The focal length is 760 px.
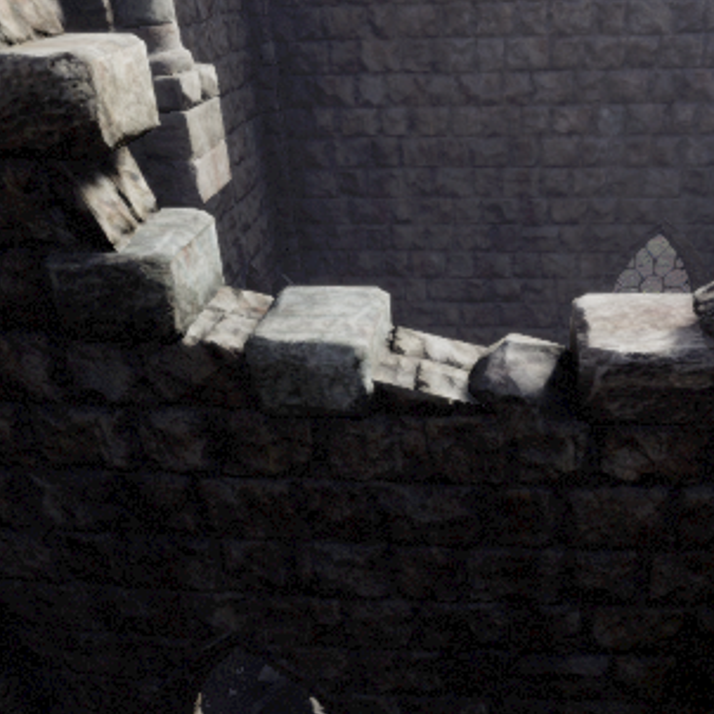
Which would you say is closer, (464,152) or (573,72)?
(573,72)

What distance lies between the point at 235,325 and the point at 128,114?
1.21m

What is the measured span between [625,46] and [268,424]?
9815 mm

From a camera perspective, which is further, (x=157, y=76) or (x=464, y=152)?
(x=464, y=152)

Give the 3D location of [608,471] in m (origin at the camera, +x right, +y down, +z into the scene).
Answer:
(1.47, 0.67, 4.21)

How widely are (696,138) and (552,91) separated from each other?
241cm

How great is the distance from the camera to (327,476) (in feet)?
15.0

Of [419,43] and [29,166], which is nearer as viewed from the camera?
[29,166]

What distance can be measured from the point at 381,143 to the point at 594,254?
404 cm

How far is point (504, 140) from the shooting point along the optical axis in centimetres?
1247

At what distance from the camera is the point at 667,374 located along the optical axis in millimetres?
3846

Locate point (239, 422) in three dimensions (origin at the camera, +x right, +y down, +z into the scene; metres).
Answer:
(-0.67, 0.40, 4.53)

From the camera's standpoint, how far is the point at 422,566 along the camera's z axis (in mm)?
4747

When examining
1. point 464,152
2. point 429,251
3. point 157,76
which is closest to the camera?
point 157,76

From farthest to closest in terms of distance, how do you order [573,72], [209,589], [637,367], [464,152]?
[464,152] > [573,72] > [209,589] > [637,367]

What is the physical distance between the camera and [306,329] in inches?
169

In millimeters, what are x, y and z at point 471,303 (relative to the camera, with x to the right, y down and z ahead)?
(2145, -923, 13813)

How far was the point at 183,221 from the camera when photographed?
466cm

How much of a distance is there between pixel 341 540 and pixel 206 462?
0.97m

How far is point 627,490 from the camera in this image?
4.24m

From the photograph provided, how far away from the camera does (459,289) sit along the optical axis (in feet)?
45.1

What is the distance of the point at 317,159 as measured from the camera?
13231 mm

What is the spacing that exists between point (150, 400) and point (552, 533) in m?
2.53
